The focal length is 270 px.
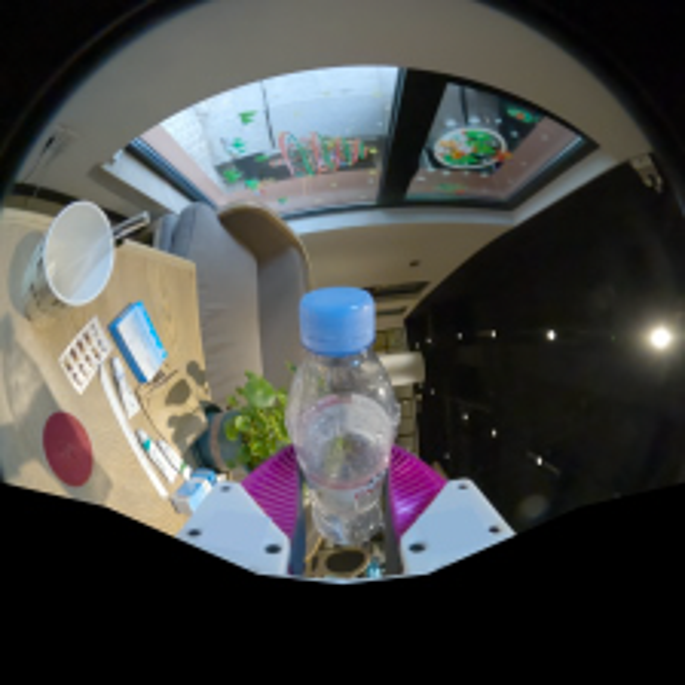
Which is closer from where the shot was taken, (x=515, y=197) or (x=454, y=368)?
(x=515, y=197)

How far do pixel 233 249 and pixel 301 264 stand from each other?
417mm

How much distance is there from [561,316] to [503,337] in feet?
3.694

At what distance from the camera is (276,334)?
1431 mm

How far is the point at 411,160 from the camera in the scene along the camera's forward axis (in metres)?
1.017

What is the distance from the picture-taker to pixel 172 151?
65.9 cm

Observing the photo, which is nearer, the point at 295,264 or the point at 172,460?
the point at 172,460

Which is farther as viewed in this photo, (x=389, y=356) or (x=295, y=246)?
(x=389, y=356)

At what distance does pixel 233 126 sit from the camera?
0.656m

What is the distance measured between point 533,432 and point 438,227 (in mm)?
2666

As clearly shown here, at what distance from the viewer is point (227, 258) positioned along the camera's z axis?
1.060 meters

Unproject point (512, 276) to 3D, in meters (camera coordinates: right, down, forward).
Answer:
(2.001, -0.766, 2.658)

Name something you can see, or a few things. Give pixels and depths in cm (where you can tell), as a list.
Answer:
- red disc (65, 448)
- blue-and-white box (139, 337): 30.0 cm
- white bowl (77, 252)

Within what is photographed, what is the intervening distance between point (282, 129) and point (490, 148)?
943 mm

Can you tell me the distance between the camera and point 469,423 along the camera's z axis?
4272 mm

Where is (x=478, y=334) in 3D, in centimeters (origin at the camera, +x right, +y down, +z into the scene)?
(203.2, -9.4, 368.8)

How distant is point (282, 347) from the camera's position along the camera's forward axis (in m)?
1.438

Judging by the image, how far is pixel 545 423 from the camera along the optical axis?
7.451 feet
